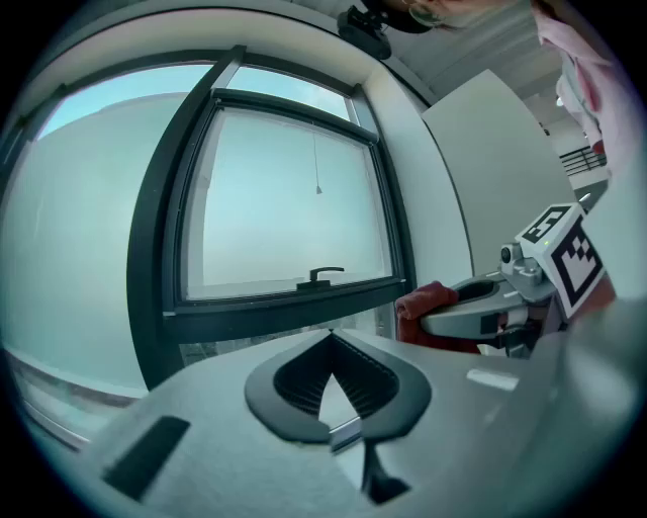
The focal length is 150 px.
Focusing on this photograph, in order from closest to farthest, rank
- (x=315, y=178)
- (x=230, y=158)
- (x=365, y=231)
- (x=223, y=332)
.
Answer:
1. (x=223, y=332)
2. (x=230, y=158)
3. (x=315, y=178)
4. (x=365, y=231)

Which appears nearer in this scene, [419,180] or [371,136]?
[419,180]

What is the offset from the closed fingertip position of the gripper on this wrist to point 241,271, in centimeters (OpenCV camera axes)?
(-27.0, -0.7, 31.9)

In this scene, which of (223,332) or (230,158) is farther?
(230,158)

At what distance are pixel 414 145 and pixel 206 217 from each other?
992 mm

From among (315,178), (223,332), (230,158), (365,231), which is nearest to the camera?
(223,332)

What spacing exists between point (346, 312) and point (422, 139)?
0.92 m

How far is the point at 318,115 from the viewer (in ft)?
1.89

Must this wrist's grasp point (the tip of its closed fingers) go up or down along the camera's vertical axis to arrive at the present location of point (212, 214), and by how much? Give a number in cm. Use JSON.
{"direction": "up", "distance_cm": 18.4}

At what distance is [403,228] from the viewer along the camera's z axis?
2.273 feet

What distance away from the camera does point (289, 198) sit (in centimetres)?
54.6

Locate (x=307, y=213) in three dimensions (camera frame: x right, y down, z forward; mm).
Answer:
(-74, -165, 575)

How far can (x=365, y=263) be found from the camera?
0.69m

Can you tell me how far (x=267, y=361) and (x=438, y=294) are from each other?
0.17 m

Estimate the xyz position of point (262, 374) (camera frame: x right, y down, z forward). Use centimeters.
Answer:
(-2.9, 5.3, 5.5)

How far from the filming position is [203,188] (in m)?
0.39

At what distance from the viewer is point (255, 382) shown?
4.9 cm

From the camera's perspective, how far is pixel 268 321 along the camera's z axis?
0.38m

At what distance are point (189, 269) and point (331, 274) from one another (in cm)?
47.3

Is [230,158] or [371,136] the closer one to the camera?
[230,158]

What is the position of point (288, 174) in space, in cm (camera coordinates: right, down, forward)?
(-15.4, -32.8, 55.8)

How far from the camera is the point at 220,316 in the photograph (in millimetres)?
325

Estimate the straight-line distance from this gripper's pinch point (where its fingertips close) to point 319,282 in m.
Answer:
0.42

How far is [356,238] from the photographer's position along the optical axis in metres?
0.68

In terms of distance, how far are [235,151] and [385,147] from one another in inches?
31.35

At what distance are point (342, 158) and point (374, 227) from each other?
0.40 m

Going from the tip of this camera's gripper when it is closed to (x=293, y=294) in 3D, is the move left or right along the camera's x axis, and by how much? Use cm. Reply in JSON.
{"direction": "left", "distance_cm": 10.9}
